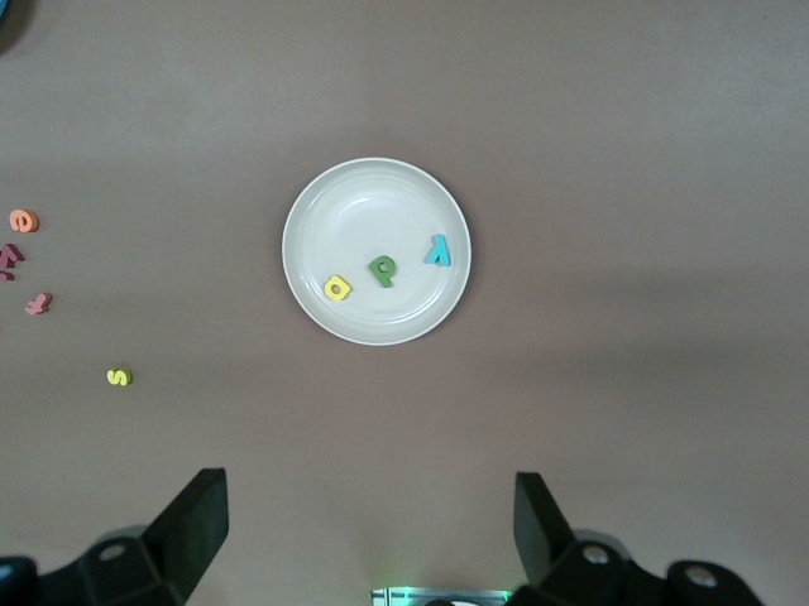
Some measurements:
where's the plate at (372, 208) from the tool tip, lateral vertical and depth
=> 0.023 meters left, 0.120 meters up and 0.371 meters forward
